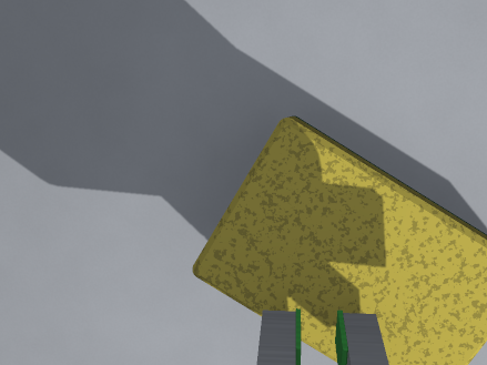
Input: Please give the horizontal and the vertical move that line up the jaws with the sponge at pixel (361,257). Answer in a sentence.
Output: To point right at the sponge at pixel (361,257), I need to shift 13 mm right and 19 mm up.
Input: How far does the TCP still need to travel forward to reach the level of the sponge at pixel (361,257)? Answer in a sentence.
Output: Measured along the approach axis, the fingertips are short of the sponge at pixel (361,257) by 8 mm.
